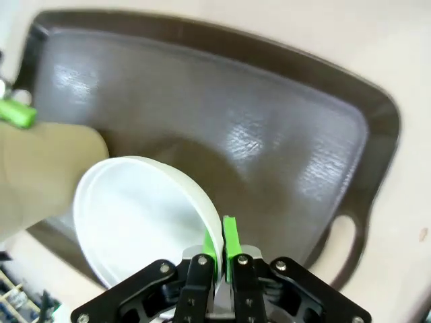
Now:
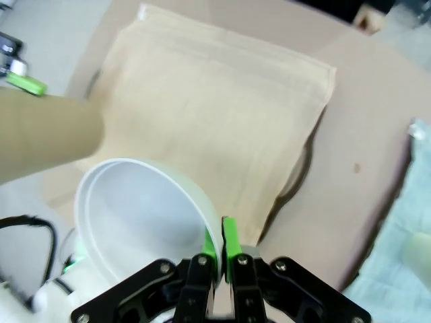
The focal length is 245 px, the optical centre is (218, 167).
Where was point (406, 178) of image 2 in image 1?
out of view
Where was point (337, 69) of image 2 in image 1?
[409, 56]
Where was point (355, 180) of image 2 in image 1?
[418, 251]
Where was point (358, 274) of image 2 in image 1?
out of view
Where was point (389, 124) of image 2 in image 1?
out of view
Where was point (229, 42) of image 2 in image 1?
[196, 8]
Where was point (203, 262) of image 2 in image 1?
on the gripper
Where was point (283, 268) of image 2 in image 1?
on the gripper
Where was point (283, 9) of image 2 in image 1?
out of view
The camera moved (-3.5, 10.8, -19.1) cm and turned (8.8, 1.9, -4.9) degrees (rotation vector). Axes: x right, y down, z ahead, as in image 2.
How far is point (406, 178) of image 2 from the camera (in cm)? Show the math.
Match in image 1: out of view, so can't triangulate
Estimated depth ≈ 31.6 cm
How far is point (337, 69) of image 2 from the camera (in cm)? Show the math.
Match in image 1: (409, 56)
Lens distortion: too large to triangulate
Estimated depth ≈ 35.8 cm
